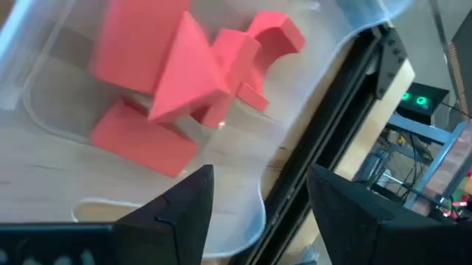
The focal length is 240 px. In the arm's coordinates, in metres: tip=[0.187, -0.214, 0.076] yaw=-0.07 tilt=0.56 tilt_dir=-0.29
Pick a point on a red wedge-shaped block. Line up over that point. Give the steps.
Red wedge-shaped block: at (234, 48)
Spot straight below the gripper: (210, 127)
Offset right in the image ≈ 0.019 m
Offset up in the image ≈ 0.046 m
Image right, in the arm's axes = (cos(yaw), sin(yaw)) = (cos(-0.07), sin(-0.07)) = (0.998, -0.070)
Image up, in the arm's axes = (-sin(yaw), cos(yaw)) = (0.070, 0.998)
Move = offset right × image right + offset up × image up = 0.019 × (0.998, -0.070) + 0.046 × (0.070, 0.998) = (0.022, 0.045) m
Target = tip + move = (0.187, -0.214) + (0.022, 0.045) = (0.209, -0.169) m
Distance to move = √(0.022² + 0.045²) = 0.050 m
Lined up before moving (within 0.02 m)? 0.050 ≥ 0.02, so no
